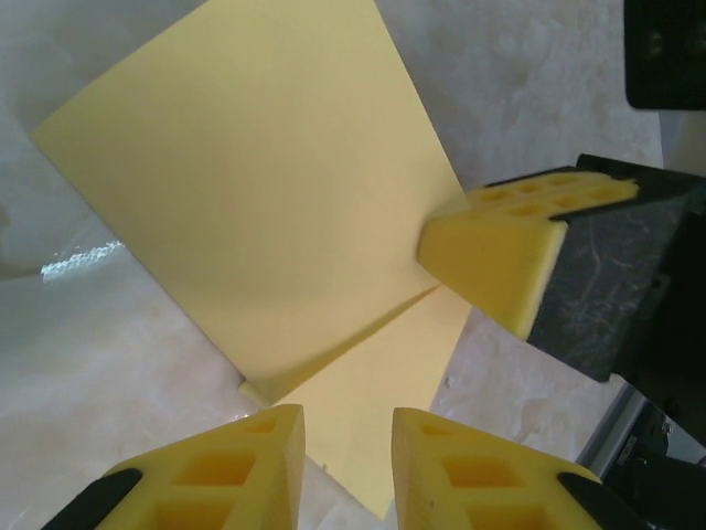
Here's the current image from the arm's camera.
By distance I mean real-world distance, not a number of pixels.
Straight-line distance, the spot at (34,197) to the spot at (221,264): 5 centimetres.
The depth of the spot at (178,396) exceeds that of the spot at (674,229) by 3 centimetres.
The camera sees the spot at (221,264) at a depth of 13 centimetres.
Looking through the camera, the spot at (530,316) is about 11 centimetres away.
